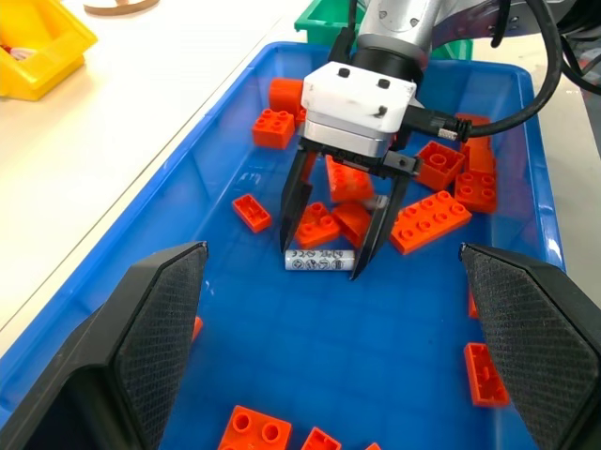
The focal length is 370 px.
depth diff the spot at pixel (413,326) - the spot at pixel (171,401) ... 0.142 meters.
the spot at pixel (588,196) or the spot at pixel (515,196) farther away ... The spot at pixel (588,196).
camera range to the spot at pixel (53,56) ... 0.422 meters.
depth at the spot at pixel (455,325) ... 0.215 meters.
measured distance the spot at pixel (53,56) to the spot at pixel (358,157) ... 0.421 meters.
the spot at pixel (358,157) z-depth ... 0.204 meters.
spatial distance the spot at pixel (455,325) to the spot at pixel (515,196) ... 0.092 meters.
